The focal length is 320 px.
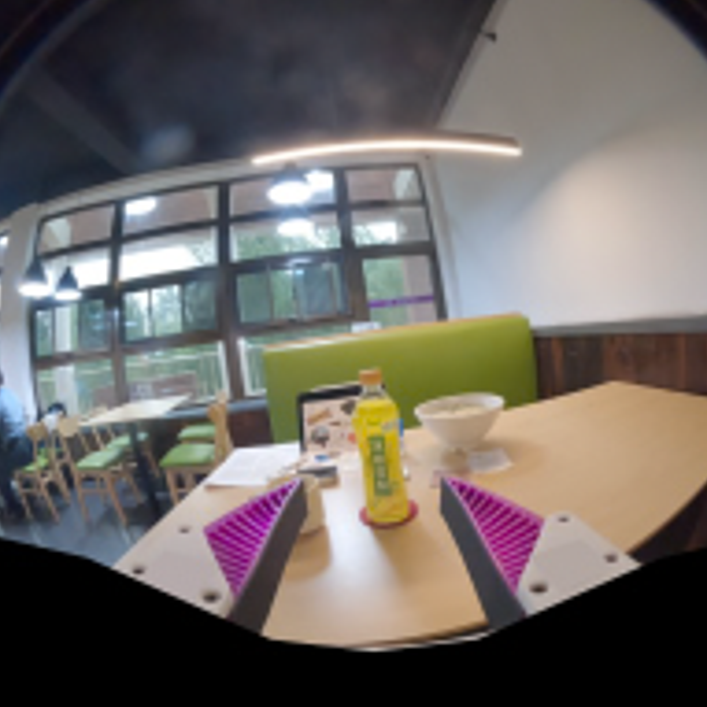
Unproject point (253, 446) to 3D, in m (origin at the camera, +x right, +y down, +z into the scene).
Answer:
(-0.998, 0.906, 3.007)

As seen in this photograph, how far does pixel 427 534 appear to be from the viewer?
0.37 metres

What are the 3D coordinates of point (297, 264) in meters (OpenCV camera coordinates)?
(-0.589, -0.926, 3.267)

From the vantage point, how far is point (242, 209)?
3147 millimetres

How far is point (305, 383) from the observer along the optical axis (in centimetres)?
144.1

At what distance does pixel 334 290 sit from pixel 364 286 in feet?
1.02

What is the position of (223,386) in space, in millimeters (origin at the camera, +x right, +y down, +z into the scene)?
(-1360, 342, 3188)

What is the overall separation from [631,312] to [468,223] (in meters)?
1.89

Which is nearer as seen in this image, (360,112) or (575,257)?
(575,257)

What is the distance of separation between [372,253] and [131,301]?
8.975ft

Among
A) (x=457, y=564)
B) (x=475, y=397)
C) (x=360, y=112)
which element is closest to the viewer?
(x=457, y=564)

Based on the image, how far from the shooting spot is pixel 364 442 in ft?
1.37

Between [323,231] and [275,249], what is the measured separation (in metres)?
0.55

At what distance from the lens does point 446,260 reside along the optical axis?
3.26 metres

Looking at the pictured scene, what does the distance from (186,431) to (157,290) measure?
154.8cm

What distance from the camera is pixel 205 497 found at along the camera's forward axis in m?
0.57

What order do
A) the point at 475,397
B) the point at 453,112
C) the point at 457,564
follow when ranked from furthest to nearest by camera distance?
the point at 453,112
the point at 475,397
the point at 457,564

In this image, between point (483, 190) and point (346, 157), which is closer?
point (483, 190)

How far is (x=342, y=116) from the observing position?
99.41 inches

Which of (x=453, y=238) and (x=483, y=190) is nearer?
(x=483, y=190)

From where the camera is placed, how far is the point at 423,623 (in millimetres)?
211

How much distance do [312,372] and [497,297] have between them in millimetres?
1685

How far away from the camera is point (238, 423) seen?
299.5cm
